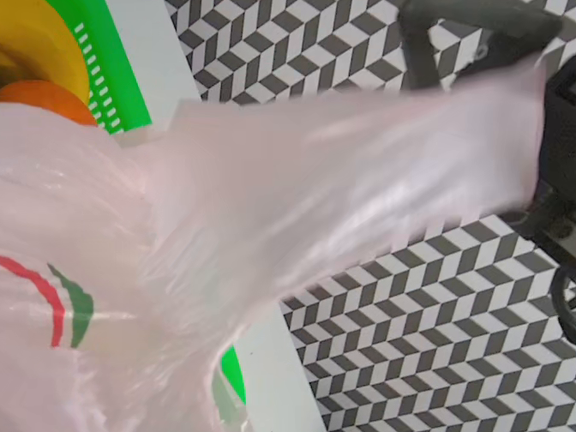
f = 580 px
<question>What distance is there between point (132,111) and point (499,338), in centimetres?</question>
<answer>Roughly 51.9 cm in a straight line.</answer>
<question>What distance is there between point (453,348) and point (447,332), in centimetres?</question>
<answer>Roughly 2.1 cm in a straight line.</answer>
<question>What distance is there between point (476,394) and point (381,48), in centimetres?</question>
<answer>Roughly 39.5 cm in a straight line.</answer>
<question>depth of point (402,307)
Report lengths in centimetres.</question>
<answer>The camera is 77.4 cm from point (402,307).</answer>
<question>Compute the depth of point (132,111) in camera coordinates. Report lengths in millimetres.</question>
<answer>425 mm, roughly.</answer>
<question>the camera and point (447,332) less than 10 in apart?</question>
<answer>No.</answer>
